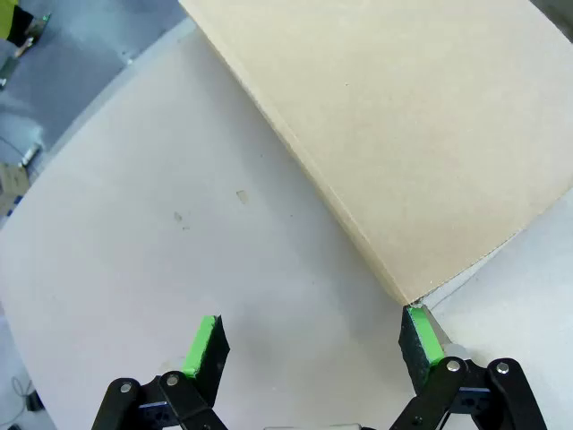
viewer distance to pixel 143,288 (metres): 0.264
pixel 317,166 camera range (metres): 0.139
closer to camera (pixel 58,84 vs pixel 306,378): pixel 306,378
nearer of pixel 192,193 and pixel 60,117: pixel 192,193
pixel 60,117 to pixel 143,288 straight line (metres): 1.735
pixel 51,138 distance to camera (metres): 1.423
